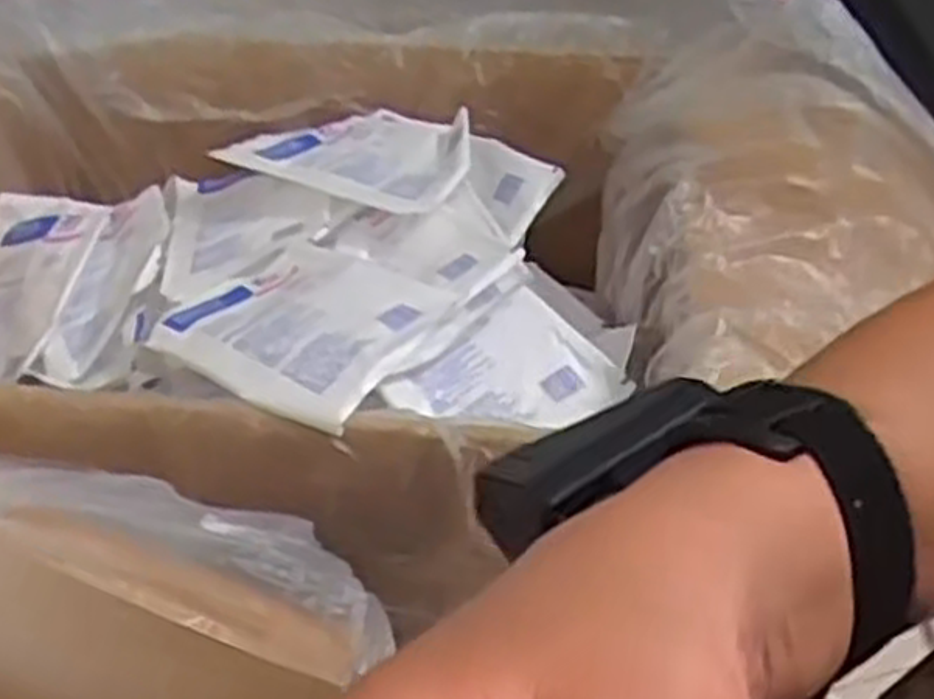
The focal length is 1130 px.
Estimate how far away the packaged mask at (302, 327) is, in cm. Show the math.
Endpoints: (147, 344), (458, 297)
True size ≈ 19.1 cm
Apparent size = √((458 - 147)² + (344 - 297)²) = 315 px
Depth = focal length · true size / apparent size = 1130 · 19.1 / 315 = 68.5 cm
